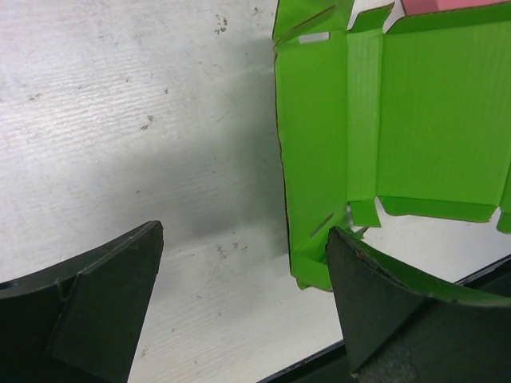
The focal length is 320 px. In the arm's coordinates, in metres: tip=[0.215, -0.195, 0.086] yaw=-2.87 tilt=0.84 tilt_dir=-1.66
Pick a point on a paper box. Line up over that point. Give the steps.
Paper box: at (394, 116)
Going straight down, the gripper lands at: (209, 208)
Offset right in the picture ≈ 0.116 m
Offset up in the picture ≈ 0.063 m
Picture right, in the arm's axes = (cos(yaw), sin(yaw)) = (cos(-2.87), sin(-2.87)) = (-0.963, -0.268)
Picture up, in the arm's axes = (-sin(yaw), cos(yaw)) = (0.268, -0.963)
Move = offset right × picture right + offset up × picture up = 0.116 × (-0.963, -0.268) + 0.063 × (0.268, -0.963) = (-0.095, -0.092) m
Goal = tip + move = (0.215, -0.195) + (-0.095, -0.092) = (0.120, -0.287) m
Distance to move = √((-0.095)² + (-0.092)²) = 0.132 m
Already lined up (within 0.02 m)? 0.132 ≥ 0.02, so no
